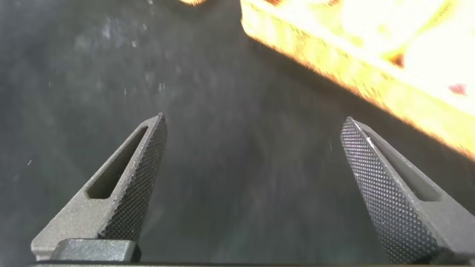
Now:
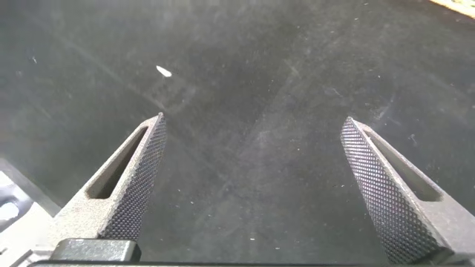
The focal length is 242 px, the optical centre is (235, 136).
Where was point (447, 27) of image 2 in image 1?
[429, 162]
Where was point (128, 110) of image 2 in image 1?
hidden
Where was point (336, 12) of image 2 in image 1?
[309, 135]
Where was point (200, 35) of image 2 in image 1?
[172, 152]
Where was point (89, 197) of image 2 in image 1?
on the gripper
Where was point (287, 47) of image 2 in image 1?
[254, 173]
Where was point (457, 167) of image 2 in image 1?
out of view
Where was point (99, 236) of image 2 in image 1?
on the gripper
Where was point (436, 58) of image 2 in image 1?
hidden
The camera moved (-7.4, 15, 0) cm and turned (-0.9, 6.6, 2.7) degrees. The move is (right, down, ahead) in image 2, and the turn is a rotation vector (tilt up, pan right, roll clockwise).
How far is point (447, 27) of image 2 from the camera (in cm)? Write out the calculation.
In image 1: (429, 162)
Lens distortion: small
Without the rotation = (429, 162) rotated by (0.9, -6.6, -2.7) degrees = (388, 148)
Disparity in y = 148 - 27 = 121 px
Pixels from centre = 148 - 136 = 12 px
Depth = (focal length × move down - pixels from centre × move ahead) / disparity = (242 × 15 - 12 × 0) / 121 = (3630 - 0) / 121 = 3630 / 121 = 30.0 cm
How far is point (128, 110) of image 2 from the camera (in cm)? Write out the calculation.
In image 1: hidden, so can't triangulate
Depth by eye ≈ 28.4 cm
